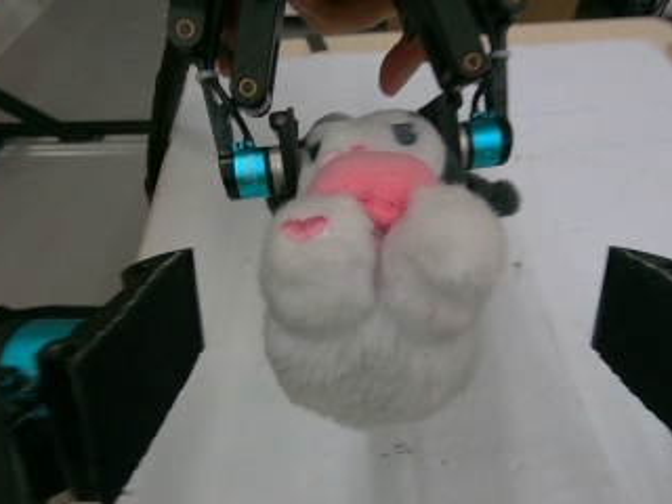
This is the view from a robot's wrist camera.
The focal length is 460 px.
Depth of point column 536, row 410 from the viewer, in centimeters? 23.6
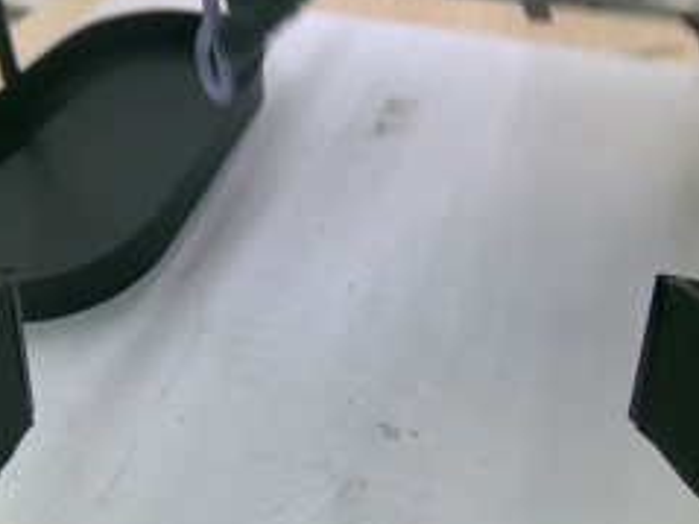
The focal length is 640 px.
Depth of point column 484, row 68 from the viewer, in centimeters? 50.7
